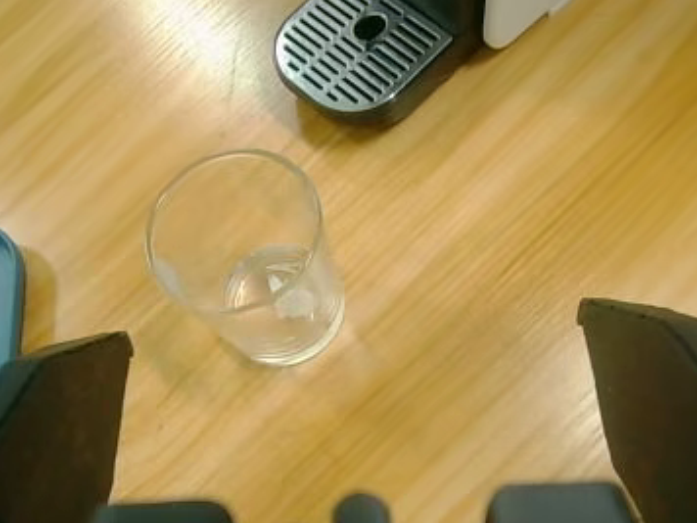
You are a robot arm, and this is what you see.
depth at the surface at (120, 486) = 0.280 metres
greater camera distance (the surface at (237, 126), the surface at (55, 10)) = the surface at (55, 10)
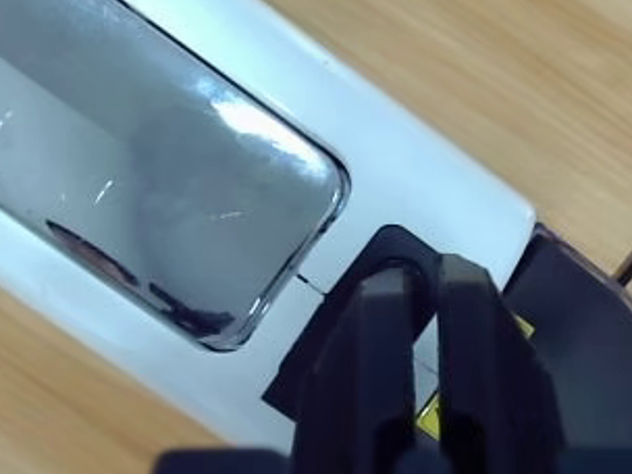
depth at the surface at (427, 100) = 0.355 metres
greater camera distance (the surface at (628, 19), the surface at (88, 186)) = the surface at (628, 19)
